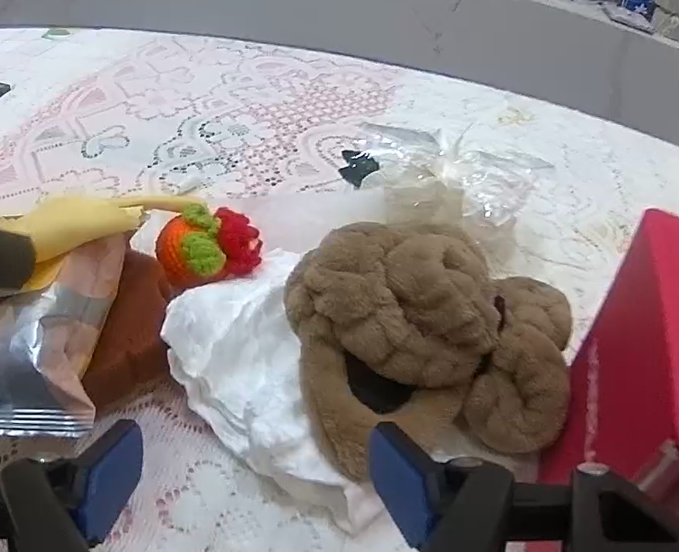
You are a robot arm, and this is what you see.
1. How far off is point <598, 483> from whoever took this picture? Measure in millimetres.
83 millimetres
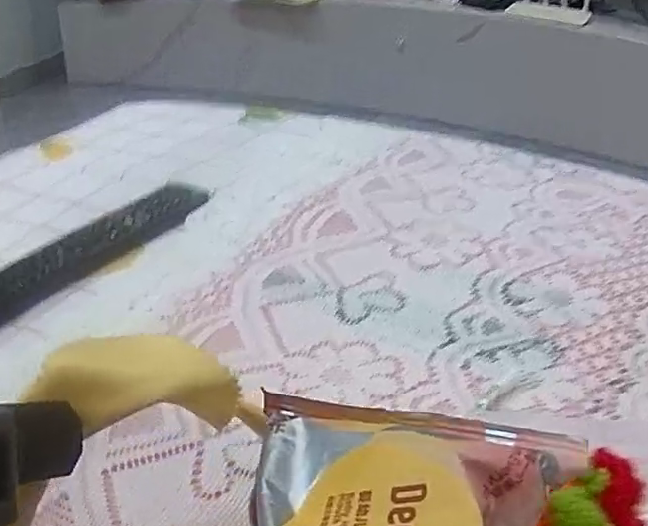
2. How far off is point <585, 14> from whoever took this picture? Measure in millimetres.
1649 millimetres
